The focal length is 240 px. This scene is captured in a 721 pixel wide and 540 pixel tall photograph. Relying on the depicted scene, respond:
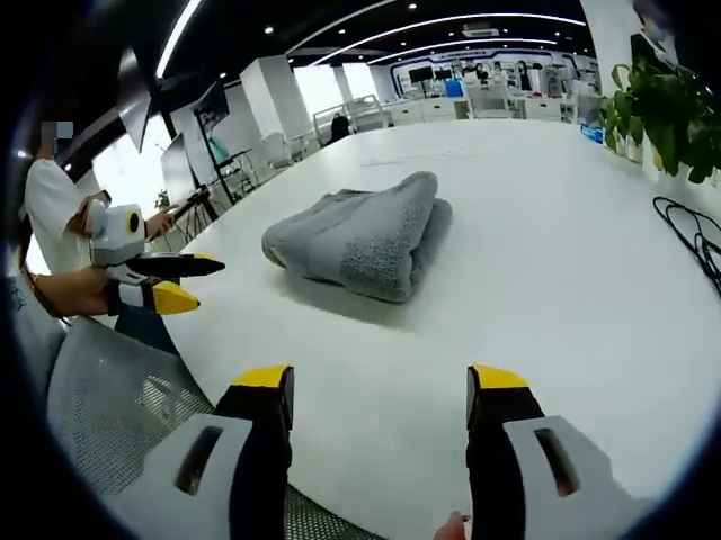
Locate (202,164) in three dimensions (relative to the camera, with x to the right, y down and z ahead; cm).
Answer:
(-328.0, -188.9, 344.0)

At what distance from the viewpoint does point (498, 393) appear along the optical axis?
0.233ft

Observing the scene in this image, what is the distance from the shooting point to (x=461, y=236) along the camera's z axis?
0.256 m

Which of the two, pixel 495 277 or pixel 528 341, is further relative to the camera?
pixel 495 277

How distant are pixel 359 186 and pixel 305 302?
299 mm

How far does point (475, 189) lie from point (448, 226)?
109 mm

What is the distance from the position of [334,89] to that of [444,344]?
6739mm

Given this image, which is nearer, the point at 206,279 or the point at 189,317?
the point at 189,317

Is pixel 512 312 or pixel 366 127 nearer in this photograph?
pixel 512 312

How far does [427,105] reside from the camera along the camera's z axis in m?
2.270

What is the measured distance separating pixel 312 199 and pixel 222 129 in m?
5.024

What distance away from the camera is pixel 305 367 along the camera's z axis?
18.2 cm

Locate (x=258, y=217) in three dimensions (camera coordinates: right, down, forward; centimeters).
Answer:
(-27.4, -10.9, 52.0)

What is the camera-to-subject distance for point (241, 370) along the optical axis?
0.192 metres

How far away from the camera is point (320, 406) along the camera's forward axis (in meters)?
0.152

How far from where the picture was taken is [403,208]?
233mm

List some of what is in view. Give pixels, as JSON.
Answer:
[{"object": "mesh chair", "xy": [100, 405]}]

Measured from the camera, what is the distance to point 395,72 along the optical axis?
5302 mm
